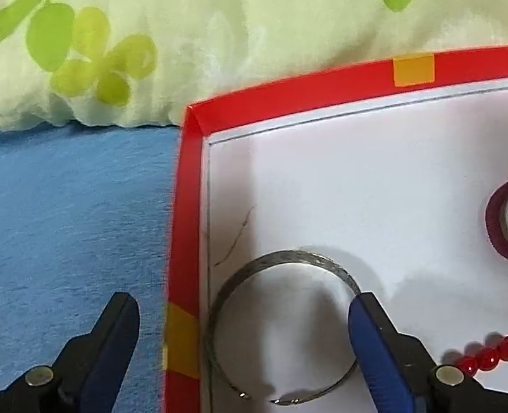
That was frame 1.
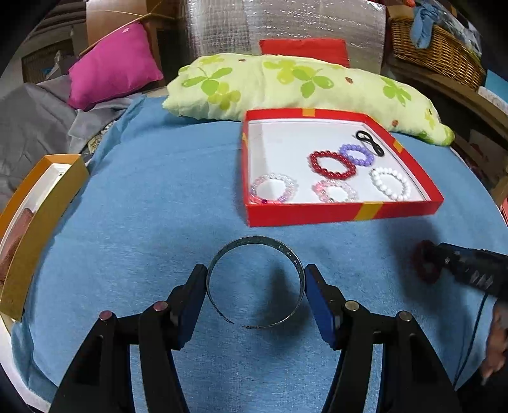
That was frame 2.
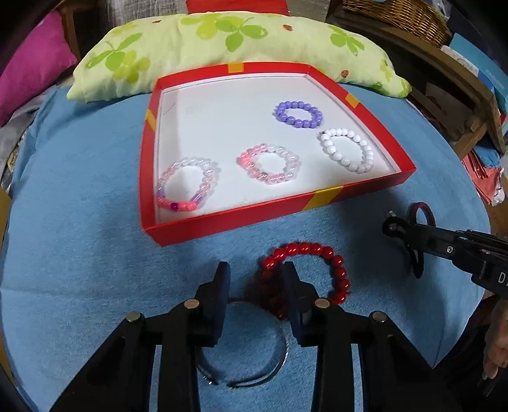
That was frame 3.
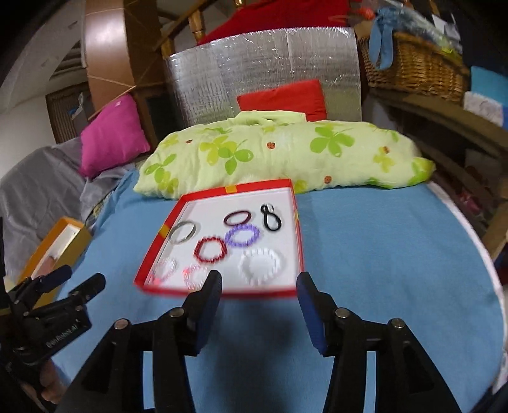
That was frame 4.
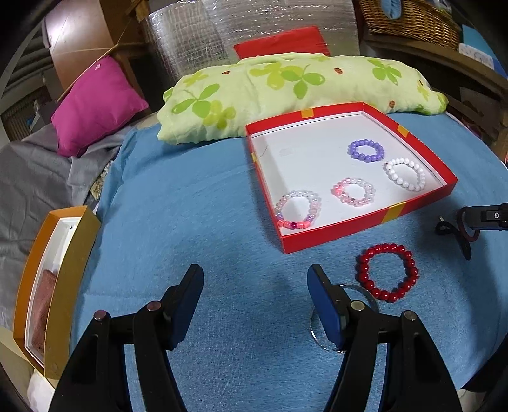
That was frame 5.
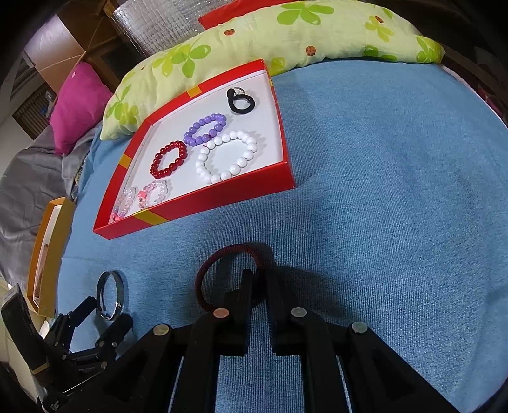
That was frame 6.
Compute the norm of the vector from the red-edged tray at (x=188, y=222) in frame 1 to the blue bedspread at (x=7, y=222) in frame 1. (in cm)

Approximately 15.1 centimeters

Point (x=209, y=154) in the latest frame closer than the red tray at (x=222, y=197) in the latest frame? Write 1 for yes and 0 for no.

0

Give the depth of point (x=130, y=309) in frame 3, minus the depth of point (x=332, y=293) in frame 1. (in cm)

-4.4 centimeters

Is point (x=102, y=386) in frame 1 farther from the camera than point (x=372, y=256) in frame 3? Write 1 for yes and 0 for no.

0

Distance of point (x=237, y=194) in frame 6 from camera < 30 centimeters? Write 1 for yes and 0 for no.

1

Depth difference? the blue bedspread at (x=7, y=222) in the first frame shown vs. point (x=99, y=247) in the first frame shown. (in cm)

Approximately 3.0 centimeters

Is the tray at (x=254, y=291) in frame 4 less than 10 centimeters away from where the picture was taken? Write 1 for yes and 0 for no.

0

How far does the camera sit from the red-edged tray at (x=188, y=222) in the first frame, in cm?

Approximately 16.7 centimeters

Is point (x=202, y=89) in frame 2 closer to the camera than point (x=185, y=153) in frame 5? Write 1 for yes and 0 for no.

1

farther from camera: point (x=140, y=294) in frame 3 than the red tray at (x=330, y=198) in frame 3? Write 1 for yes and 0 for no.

0

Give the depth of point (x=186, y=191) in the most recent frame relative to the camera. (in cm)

Approximately 18.9 centimeters

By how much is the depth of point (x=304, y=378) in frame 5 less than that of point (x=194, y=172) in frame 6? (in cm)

8.1 centimeters

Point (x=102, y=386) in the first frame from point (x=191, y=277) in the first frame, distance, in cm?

Approximately 7.6 centimeters

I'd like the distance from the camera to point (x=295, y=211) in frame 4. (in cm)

Approximately 34.6 centimeters

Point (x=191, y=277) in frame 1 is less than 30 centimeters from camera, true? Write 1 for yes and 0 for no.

1

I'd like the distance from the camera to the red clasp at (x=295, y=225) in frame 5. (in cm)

Approximately 20.3 centimeters

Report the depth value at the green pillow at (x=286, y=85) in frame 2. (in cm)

Approximately 33.2 centimeters

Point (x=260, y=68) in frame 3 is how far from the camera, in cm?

Approximately 25.8 centimeters

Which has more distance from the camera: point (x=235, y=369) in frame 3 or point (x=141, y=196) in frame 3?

Point (x=141, y=196) in frame 3

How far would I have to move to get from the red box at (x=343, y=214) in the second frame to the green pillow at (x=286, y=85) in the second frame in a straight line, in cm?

Approximately 31.0 centimeters

